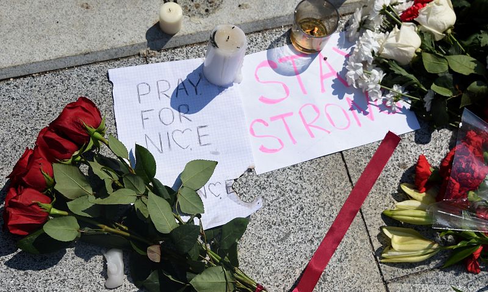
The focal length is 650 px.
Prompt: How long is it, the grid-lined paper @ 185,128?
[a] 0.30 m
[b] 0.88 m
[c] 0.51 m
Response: a

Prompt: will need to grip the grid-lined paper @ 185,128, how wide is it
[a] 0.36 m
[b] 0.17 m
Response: b

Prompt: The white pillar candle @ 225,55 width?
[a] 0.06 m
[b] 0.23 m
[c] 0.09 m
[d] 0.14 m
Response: a

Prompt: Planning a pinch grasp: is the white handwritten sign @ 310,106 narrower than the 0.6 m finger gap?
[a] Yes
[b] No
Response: a

